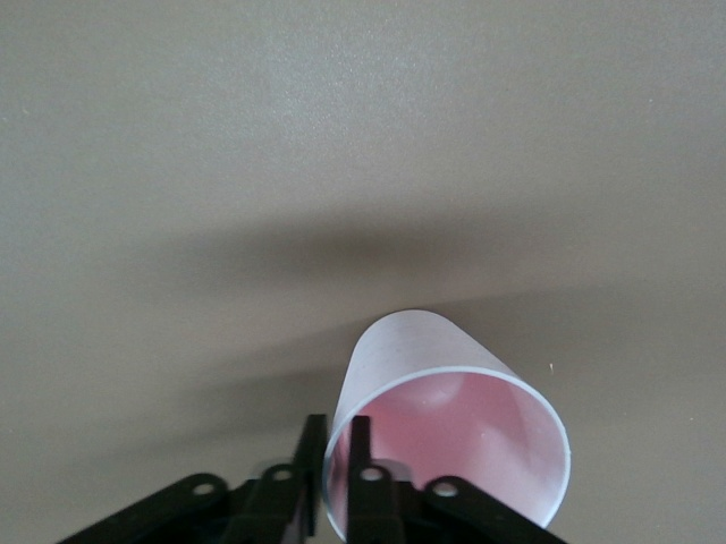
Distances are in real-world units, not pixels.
spatial distance the point at (381,277) to the point at (652,415): 16.1 cm.
lens-to-point at (310,366) distance: 21.0 cm.
camera proximity the point at (153,372) vs the point at (228,36): The point at (228,36).
nearest to cam (the point at (652,415)|the point at (160,110)): The point at (160,110).
